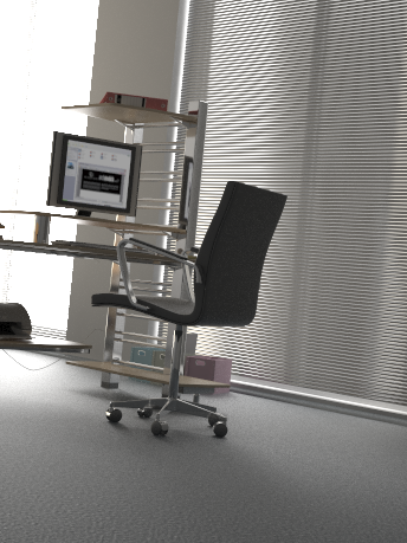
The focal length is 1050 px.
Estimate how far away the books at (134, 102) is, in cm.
549.4
